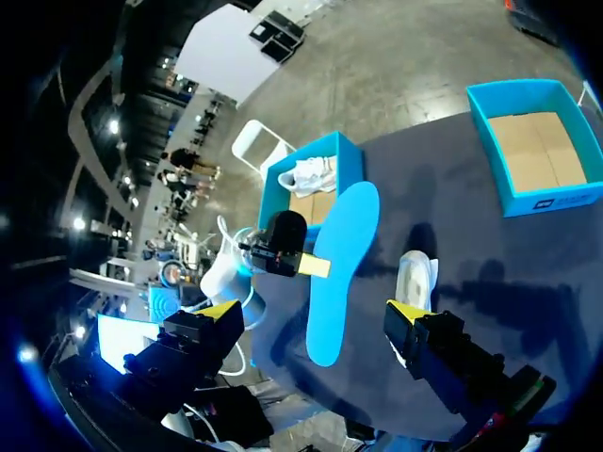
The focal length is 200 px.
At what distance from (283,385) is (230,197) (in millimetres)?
3490

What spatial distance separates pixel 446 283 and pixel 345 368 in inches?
15.63

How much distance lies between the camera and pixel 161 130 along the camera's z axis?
14.963 feet

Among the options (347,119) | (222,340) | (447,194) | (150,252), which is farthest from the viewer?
(150,252)

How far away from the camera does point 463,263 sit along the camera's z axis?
37.2 centimetres

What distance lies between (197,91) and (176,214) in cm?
422.3

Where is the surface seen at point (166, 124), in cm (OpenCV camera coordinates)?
(-503.6, -362.6, 458.0)

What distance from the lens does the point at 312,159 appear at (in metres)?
0.648

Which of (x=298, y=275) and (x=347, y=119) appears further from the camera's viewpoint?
(x=347, y=119)

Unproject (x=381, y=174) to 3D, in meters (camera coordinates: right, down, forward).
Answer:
(0.207, -0.177, 0.578)

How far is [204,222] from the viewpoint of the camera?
440.4 cm

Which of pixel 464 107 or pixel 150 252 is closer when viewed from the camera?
pixel 464 107

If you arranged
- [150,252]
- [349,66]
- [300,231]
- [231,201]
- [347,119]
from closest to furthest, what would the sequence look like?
[300,231]
[347,119]
[349,66]
[150,252]
[231,201]

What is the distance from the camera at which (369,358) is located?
474 millimetres

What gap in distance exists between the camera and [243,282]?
0.422 metres

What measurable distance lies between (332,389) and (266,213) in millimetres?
705

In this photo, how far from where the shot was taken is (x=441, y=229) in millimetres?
426

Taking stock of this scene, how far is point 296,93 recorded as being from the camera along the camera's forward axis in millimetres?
2741

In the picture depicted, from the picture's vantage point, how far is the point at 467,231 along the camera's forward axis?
1.232 ft

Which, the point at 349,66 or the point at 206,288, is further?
the point at 349,66

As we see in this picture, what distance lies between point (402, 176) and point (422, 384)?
59.2 centimetres

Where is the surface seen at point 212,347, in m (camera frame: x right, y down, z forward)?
(-0.049, 0.055, 0.074)

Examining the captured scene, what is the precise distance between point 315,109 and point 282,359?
8.637ft
